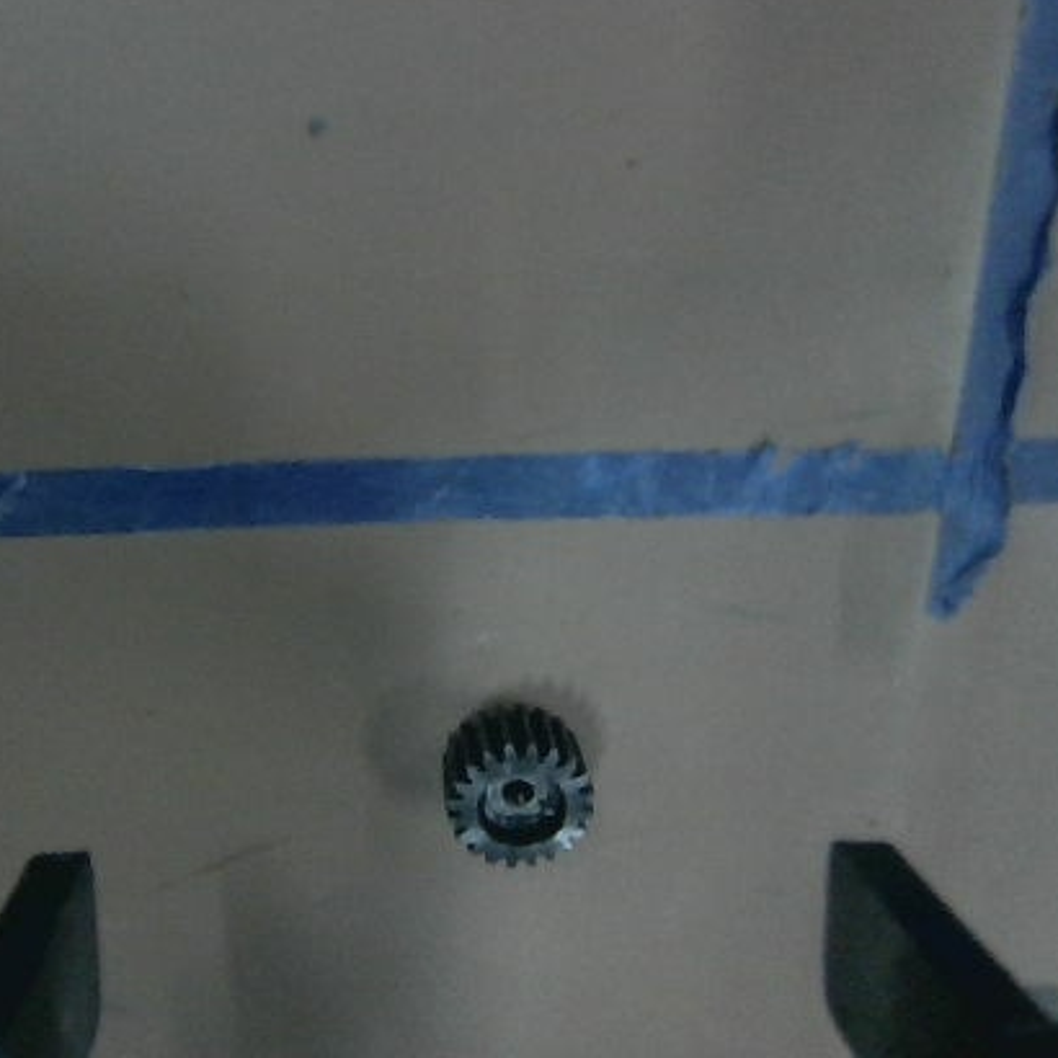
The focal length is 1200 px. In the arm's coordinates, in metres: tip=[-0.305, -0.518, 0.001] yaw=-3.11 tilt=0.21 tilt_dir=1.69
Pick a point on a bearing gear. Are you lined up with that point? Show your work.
Bearing gear: pixel (517, 775)
Where the gripper would land: (441, 782)
Error right in the picture ≈ 0.011 m
Error up in the picture ≈ 0.001 m
Picture right, in the arm's axes = (cos(yaw), sin(yaw)) = (cos(-3.11), sin(-3.11)) = (-1.000, -0.032)
Picture up, in the arm's axes = (-sin(yaw), cos(yaw)) = (0.032, -1.000)
Move = error right * picture right + error up * picture up = 0.011 * (-1.000, -0.032) + 0.001 * (0.032, -1.000) = (-0.011, -0.001) m
Goal = tip + move = (-0.305, -0.518) + (-0.011, -0.001) = (-0.316, -0.519) m
Distance to move = sqrt((-0.011)^2 + (-0.001)^2) = 0.011 m
Lined up (within 0.02 m)? 0.011 < 0.02, so yes
